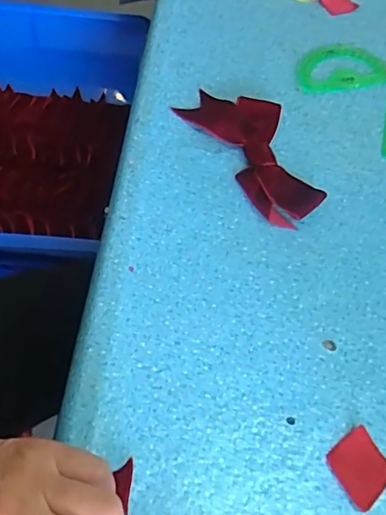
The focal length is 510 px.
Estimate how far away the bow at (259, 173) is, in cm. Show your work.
Edge pixels: (201, 90), (308, 215)
Real size ≈ 13.8 cm
Size in the image = sqrt((308 - 201)^2 + (215 - 90)^2) = 165 px
Depth = focal length * real size / size in the image = 510 * 13.8 / 165 = 42.7 cm
